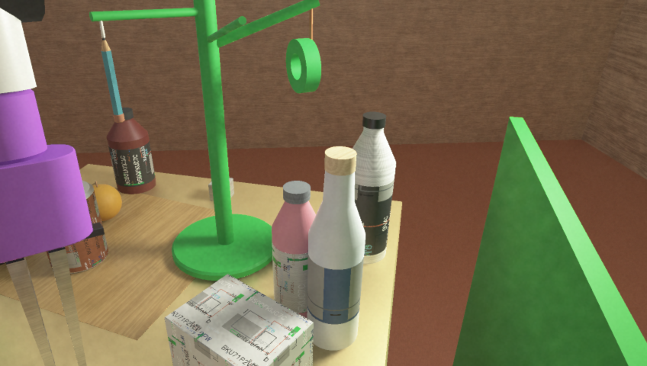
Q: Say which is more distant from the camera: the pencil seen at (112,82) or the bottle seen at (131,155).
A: That would be the bottle.
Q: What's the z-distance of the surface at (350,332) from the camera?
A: Around 512 millimeters.
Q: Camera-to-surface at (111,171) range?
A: Depth: 888 millimeters.
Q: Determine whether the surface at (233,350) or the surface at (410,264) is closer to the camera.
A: The surface at (233,350) is closest.
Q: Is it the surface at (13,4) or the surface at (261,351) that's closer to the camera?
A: The surface at (13,4), it seems.
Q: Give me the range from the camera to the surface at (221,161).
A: Looks like 600 millimeters.
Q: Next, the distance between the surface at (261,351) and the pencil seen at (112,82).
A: 309 millimeters or so.
